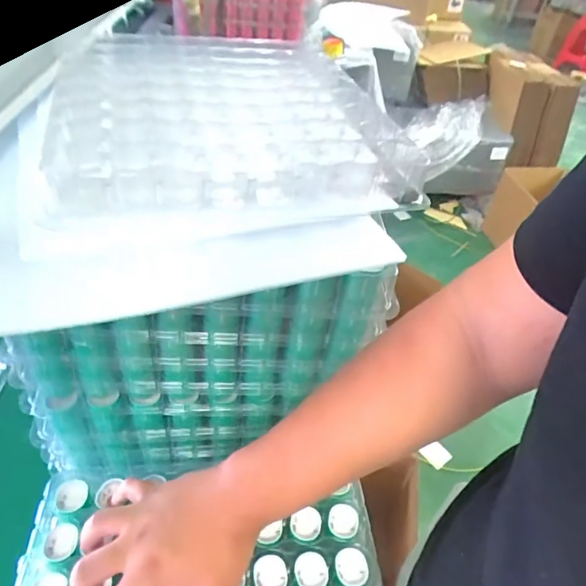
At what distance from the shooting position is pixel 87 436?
48.3cm

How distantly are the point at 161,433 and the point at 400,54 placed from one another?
253.2 cm

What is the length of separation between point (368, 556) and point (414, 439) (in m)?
0.14

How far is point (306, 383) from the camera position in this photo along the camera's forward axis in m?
0.47

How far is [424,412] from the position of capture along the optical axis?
34.0 cm

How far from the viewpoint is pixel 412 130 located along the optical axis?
2211 millimetres

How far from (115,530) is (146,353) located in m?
0.14

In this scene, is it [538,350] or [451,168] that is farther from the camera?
[451,168]

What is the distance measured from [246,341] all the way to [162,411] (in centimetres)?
12.6

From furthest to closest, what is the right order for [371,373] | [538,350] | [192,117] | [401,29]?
[401,29], [192,117], [371,373], [538,350]

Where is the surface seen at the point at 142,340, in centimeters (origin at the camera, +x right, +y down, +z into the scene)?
(-13.2, 4.1, 41.0)

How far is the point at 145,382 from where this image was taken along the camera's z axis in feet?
1.46

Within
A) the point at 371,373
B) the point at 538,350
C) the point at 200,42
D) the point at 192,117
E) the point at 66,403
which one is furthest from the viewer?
the point at 200,42

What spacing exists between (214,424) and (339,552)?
0.17 meters

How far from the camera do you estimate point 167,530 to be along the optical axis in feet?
1.20

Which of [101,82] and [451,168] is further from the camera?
[451,168]

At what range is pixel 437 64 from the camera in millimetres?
2490

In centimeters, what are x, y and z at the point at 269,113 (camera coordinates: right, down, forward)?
(-2.2, -17.1, 44.7)

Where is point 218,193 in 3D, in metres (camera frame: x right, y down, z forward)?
(-0.062, -0.082, 0.388)

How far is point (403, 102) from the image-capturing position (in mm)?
2586

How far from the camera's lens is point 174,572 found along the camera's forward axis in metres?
0.36

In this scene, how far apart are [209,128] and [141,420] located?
29.3 centimetres

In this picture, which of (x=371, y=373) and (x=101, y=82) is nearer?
(x=371, y=373)
